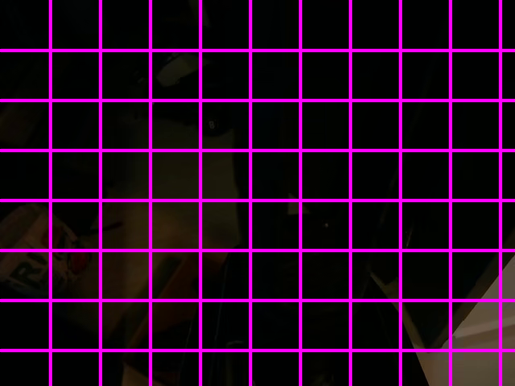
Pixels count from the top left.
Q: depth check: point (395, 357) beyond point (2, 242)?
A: No.
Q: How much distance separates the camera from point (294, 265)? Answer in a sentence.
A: The camera is separated from point (294, 265) by 6.5 centimetres.
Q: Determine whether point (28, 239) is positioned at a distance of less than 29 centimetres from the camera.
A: No.
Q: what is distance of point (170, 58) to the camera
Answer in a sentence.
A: Along the camera's viewing axis, point (170, 58) is 77.1 centimetres out.
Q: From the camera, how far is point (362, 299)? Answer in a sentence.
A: Seen from the camera, point (362, 299) lies at a depth of 6.6 centimetres.
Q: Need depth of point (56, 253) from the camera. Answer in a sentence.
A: Point (56, 253) sits 60.6 centimetres from the camera.
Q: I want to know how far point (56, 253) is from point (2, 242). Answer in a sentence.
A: The vector from point (56, 253) to point (2, 242) has a length of 9.6 centimetres.
